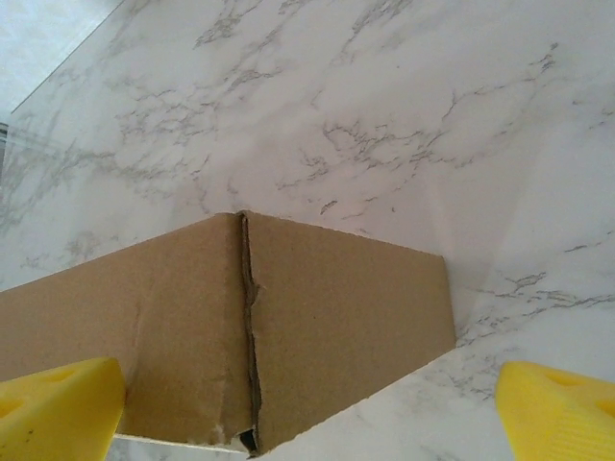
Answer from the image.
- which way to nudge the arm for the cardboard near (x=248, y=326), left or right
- Left.
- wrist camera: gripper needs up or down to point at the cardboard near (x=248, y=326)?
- Up.
